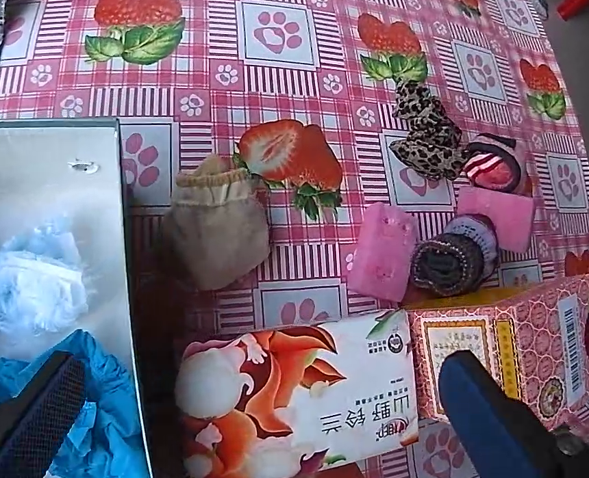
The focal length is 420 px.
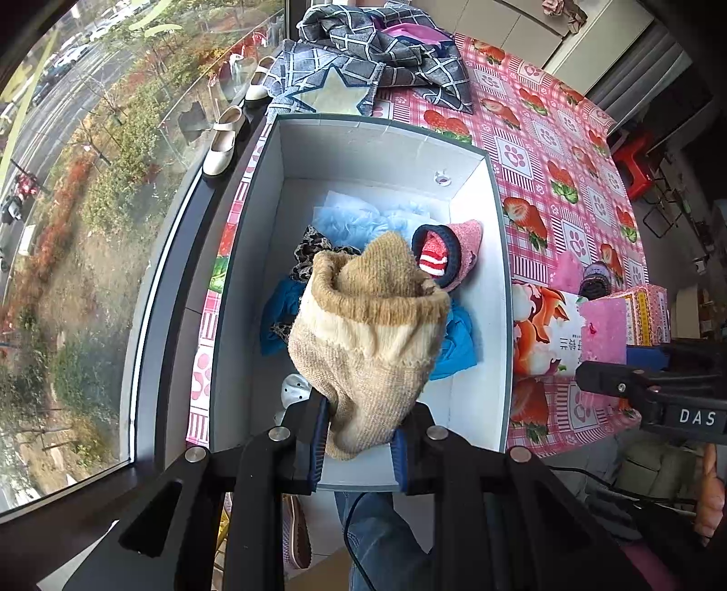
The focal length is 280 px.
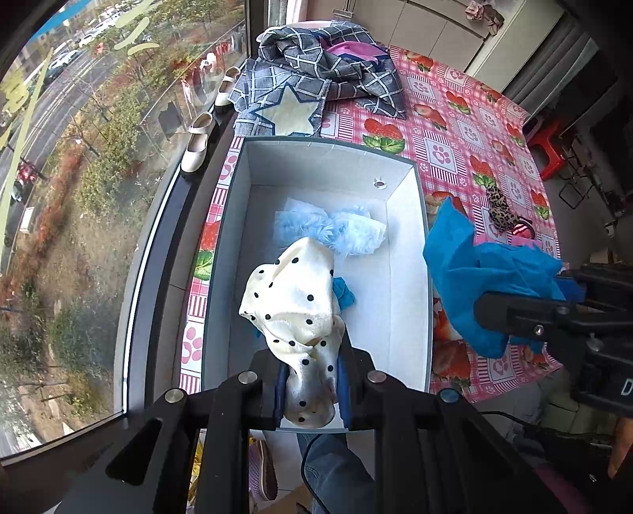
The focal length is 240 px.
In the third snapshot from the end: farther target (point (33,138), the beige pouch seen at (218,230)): The beige pouch seen at (218,230)
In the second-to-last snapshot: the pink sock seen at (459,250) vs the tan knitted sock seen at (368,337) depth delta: 136 mm
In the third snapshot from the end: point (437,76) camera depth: 393 mm
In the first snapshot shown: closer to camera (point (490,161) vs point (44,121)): Point (44,121)
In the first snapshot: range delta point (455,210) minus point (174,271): 98 mm
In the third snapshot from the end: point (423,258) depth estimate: 311 mm
